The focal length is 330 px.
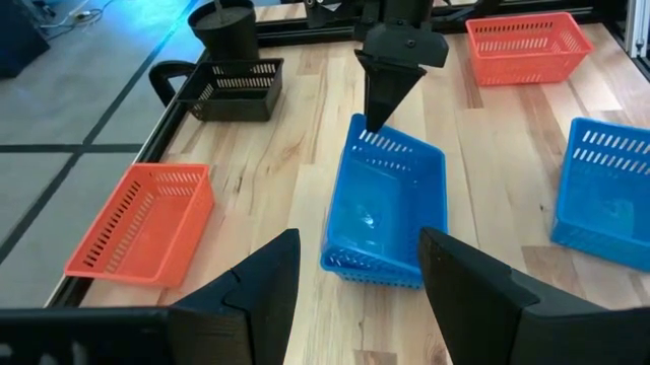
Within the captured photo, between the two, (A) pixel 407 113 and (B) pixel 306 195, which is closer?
(B) pixel 306 195

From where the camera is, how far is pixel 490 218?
375 millimetres

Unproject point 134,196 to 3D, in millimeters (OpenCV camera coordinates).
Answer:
(-250, 13, 423)

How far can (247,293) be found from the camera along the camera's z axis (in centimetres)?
6.4

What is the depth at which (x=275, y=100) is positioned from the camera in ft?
1.75

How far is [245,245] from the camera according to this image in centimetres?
39.6

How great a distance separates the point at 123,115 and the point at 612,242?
241.0 cm

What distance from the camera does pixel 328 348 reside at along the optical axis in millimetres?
314

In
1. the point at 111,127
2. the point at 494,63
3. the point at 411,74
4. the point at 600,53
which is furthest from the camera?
the point at 111,127

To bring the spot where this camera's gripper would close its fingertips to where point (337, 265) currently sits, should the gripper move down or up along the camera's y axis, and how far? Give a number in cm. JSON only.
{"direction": "down", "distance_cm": 4.8}

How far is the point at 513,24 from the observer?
1.773 feet

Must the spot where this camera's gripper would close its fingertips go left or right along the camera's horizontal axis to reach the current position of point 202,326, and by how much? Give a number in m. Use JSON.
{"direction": "left", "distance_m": 0.027}

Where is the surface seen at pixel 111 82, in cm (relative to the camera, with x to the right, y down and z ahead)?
(-155.7, -74.4, 233.8)

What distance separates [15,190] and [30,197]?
141 millimetres

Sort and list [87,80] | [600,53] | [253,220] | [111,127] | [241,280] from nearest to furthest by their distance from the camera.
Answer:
1. [241,280]
2. [253,220]
3. [600,53]
4. [111,127]
5. [87,80]

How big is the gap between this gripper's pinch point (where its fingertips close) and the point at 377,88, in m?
0.22

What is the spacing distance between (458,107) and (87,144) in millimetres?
2167

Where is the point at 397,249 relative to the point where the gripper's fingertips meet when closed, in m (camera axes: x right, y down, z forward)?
(0.060, 0.045, 0.223)

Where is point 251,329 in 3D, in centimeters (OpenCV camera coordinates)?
(-1.4, 2.6, 6.0)

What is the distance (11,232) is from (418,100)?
6.603 ft

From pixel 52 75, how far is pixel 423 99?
3112mm

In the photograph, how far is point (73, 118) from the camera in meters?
2.12

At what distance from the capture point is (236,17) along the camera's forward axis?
57.1cm

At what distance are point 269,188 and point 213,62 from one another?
0.920 ft

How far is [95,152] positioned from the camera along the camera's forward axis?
187.0cm

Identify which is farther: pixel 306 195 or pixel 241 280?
pixel 306 195
